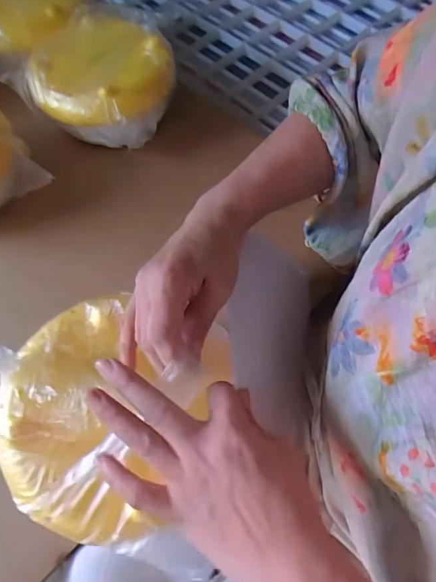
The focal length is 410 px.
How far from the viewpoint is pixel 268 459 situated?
0.790ft

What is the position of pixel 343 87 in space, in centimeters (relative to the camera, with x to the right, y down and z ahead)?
(10.8, -17.6, 34.8)

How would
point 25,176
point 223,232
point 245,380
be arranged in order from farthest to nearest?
point 25,176, point 245,380, point 223,232

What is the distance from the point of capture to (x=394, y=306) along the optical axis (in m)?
0.247

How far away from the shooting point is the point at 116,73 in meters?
0.510

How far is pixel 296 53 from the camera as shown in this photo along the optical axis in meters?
0.676

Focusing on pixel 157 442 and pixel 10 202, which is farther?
pixel 10 202

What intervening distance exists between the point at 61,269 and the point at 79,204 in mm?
86

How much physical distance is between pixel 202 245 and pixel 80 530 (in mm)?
216

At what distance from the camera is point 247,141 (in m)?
0.573

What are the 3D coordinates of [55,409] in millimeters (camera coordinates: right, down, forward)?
(-117, 85, 299)

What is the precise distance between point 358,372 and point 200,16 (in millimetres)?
730

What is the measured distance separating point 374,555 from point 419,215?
223mm

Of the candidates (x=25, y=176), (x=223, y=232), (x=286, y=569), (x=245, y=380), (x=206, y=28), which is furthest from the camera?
(x=206, y=28)

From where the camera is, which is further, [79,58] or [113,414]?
[79,58]

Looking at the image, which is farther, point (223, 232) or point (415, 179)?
point (223, 232)

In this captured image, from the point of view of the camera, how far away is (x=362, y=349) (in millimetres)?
274

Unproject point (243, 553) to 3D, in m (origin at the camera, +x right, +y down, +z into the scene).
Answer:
(0.014, 0.140, 0.224)

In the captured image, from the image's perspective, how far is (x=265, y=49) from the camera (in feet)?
2.240

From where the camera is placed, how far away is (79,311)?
0.347 metres

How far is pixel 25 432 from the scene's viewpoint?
0.296 metres

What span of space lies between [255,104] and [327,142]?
32.7 centimetres

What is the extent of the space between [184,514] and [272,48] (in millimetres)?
711
